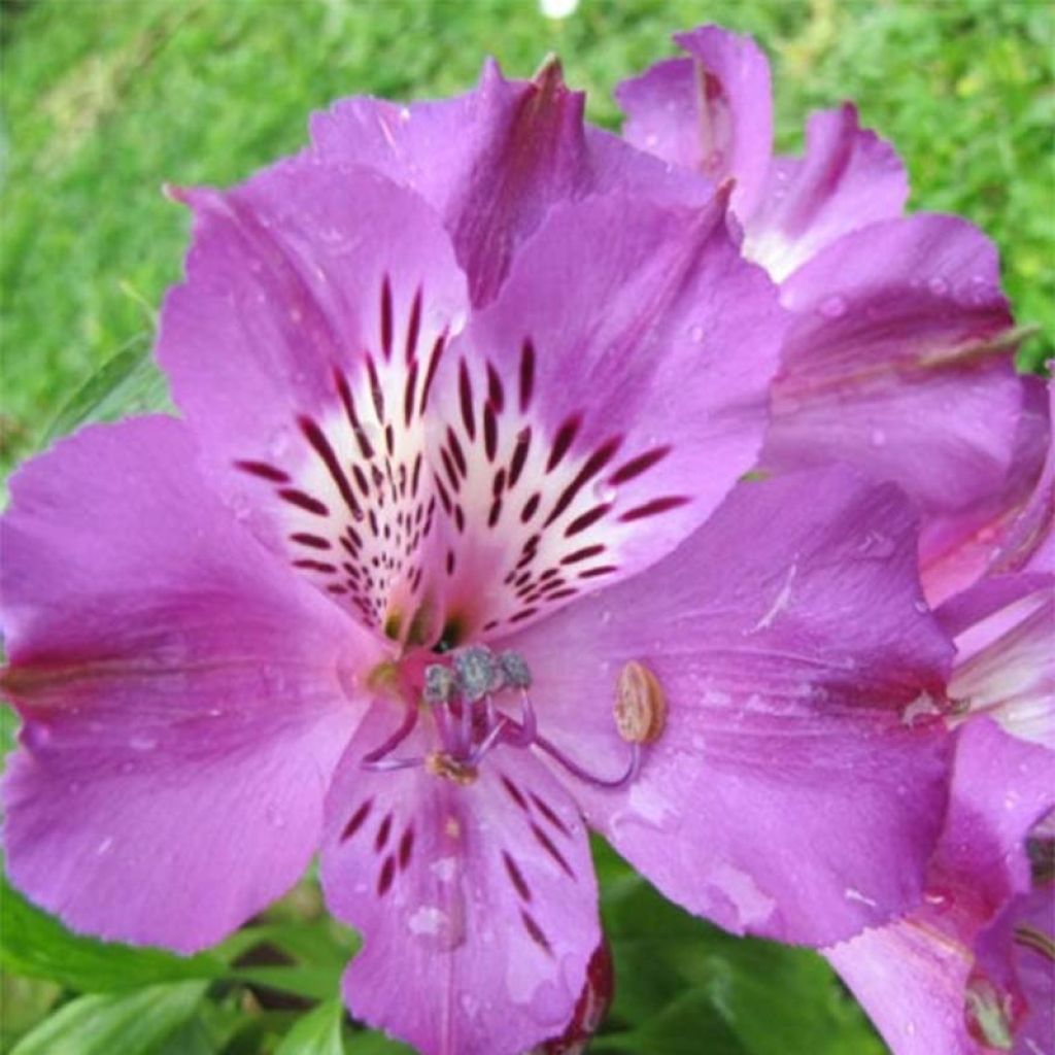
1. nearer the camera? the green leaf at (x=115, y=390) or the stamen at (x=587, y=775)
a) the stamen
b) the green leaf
a
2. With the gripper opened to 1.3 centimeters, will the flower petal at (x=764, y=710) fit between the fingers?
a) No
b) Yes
a
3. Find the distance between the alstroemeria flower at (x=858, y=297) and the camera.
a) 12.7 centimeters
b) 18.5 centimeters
b
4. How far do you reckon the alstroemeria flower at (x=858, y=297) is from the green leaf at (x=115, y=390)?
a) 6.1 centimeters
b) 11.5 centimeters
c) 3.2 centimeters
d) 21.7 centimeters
a
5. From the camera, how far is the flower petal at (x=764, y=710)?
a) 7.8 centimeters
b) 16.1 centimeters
b
